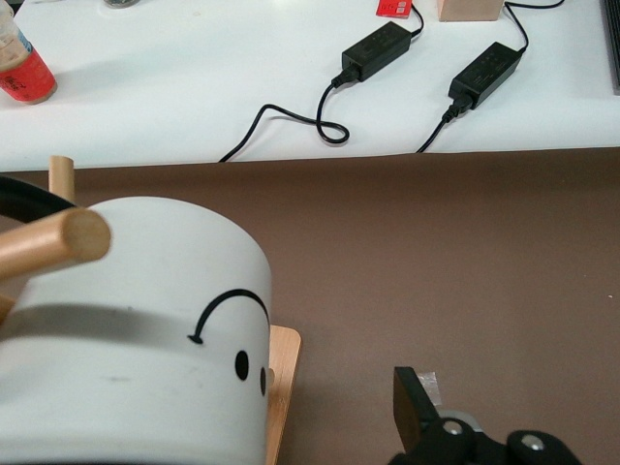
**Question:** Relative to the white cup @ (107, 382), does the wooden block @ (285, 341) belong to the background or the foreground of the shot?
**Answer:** the background

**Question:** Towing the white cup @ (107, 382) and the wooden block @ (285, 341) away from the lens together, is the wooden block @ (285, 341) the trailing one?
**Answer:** no

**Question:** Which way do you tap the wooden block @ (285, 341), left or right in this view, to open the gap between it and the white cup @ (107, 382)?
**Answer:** right

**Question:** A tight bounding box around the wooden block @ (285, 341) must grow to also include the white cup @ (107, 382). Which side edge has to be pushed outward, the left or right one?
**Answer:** left

